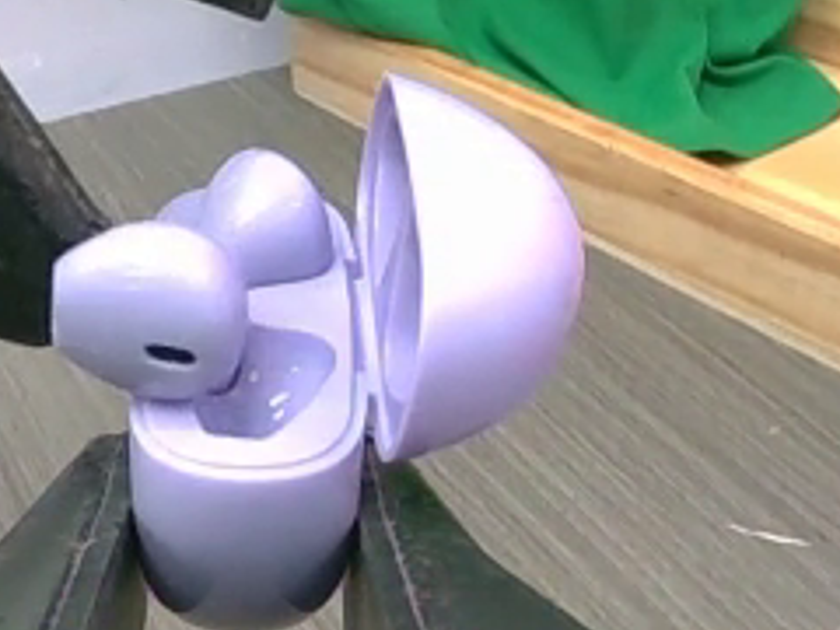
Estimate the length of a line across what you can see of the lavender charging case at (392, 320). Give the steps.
Physical size ≈ 5.0 cm
Opposite edges: (169, 606), (527, 149)
Size in pixels = √((527 − 169)² + (606 − 149)²) = 581 px
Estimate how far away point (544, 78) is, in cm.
67.2
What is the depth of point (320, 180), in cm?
65.8
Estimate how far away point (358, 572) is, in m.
0.117
